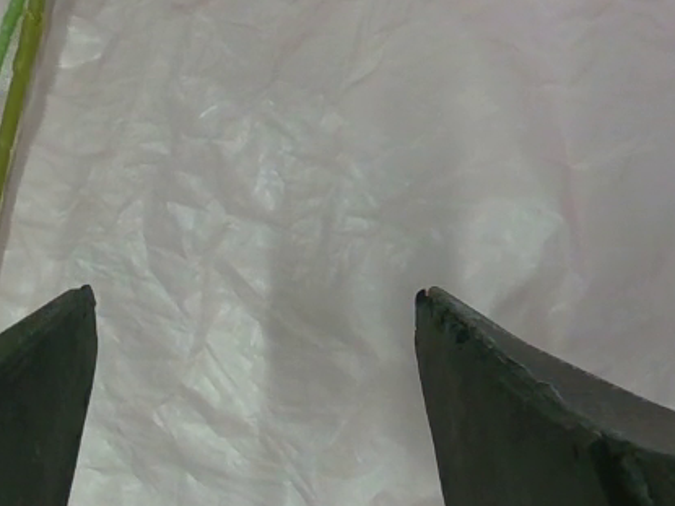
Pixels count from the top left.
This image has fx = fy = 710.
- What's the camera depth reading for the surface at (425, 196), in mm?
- 230mm
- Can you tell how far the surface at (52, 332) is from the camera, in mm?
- 113mm
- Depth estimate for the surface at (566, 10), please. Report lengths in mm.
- 239mm
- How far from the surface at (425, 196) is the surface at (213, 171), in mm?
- 71mm
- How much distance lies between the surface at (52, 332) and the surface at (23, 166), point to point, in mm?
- 147mm
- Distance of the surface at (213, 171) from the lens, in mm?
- 237mm
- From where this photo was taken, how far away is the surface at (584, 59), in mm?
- 234mm
